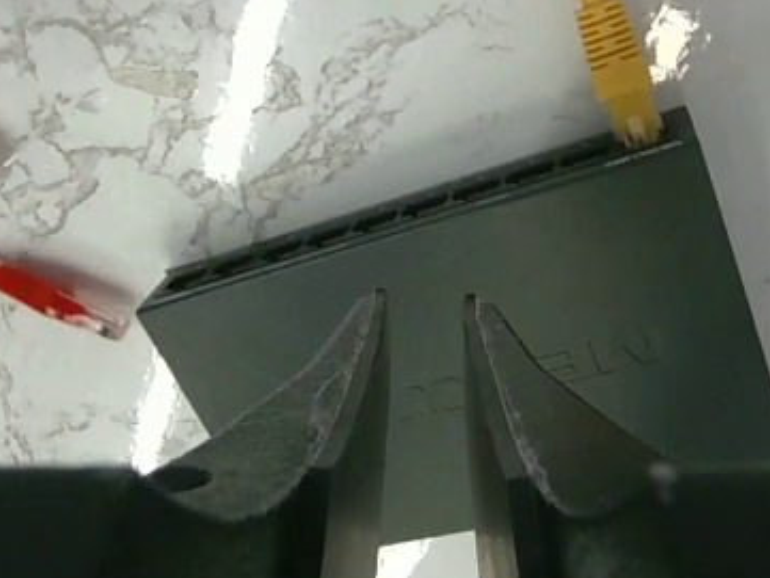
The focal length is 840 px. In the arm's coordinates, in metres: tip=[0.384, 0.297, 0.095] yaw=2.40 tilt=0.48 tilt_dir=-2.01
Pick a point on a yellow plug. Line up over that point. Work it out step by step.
Yellow plug: at (619, 71)
Going straight down, the gripper lands at: (472, 159)
Offset right in the picture ≈ 0.036 m
Offset up in the picture ≈ 0.029 m
Picture right, in the arm's axes = (cos(yaw), sin(yaw)) = (cos(2.40), sin(2.40)) = (-0.737, 0.675)
Picture up, in the arm's axes = (-sin(yaw), cos(yaw)) = (-0.675, -0.737)
Move = offset right * picture right + offset up * picture up = 0.036 * (-0.737, 0.675) + 0.029 * (-0.675, -0.737) = (-0.046, 0.003) m
Goal = tip + move = (0.384, 0.297) + (-0.046, 0.003) = (0.338, 0.300) m
Length of the move = sqrt((-0.046)^2 + 0.003^2) = 0.046 m
Lined up before moving (within 0.02 m)? 0.046 >= 0.02, so no
